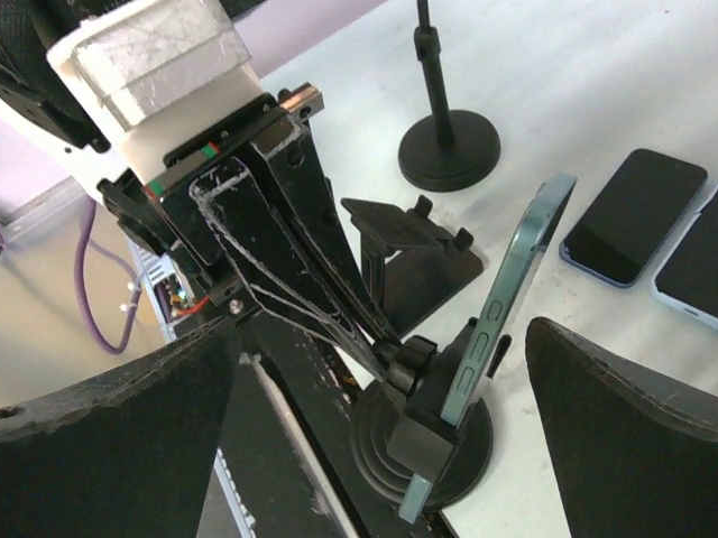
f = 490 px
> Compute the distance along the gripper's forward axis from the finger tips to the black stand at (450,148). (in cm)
35.3
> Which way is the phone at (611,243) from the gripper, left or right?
right
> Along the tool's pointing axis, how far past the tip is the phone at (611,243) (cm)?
20.7
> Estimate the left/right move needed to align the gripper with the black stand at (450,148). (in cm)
7.4 to the right
